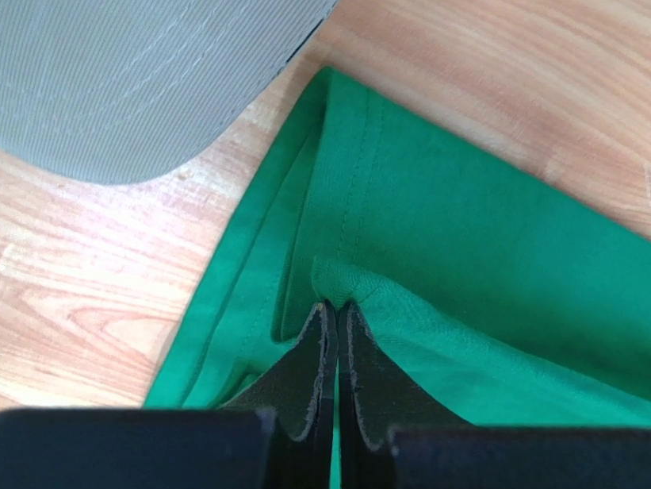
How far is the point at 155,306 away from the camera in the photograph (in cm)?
20.7

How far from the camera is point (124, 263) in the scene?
19.9cm

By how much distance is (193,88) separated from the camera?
150 mm

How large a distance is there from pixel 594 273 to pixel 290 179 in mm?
141

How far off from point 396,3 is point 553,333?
0.16 m

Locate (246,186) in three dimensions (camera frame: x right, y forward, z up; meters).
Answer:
(-0.029, 0.193, 0.021)

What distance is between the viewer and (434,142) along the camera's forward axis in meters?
0.19

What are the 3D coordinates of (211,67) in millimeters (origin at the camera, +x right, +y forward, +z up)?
(-33, 148, 50)

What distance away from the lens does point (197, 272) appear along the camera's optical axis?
0.20 m

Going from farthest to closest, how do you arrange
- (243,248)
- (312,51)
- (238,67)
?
(243,248)
(312,51)
(238,67)

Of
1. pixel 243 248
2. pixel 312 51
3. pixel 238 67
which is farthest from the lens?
pixel 243 248

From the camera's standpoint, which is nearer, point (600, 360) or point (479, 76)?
point (479, 76)

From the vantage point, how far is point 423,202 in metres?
0.20

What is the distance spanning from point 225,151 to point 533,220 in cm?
12.6

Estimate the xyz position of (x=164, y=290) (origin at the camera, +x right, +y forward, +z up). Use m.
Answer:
(-0.063, 0.205, -0.018)

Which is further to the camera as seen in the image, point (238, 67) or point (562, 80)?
point (562, 80)

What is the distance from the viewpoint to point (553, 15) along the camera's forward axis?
0.600 ft

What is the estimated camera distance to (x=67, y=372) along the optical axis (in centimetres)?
21.3

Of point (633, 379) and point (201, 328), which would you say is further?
point (633, 379)

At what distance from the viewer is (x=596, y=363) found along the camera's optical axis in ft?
0.79

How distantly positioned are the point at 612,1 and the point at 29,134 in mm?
204

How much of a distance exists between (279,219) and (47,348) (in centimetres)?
10.8

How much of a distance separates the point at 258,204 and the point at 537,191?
112mm
